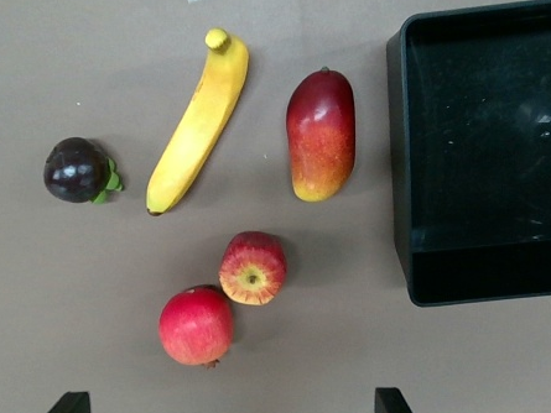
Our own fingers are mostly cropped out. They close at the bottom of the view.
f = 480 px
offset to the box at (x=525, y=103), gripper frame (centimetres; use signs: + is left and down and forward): (-25.9, -14.7, 30.8)
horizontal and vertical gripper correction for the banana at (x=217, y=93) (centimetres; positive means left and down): (3.4, -15.2)
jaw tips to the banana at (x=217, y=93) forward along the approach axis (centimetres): 28.2
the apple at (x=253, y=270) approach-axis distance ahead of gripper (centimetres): 29.5
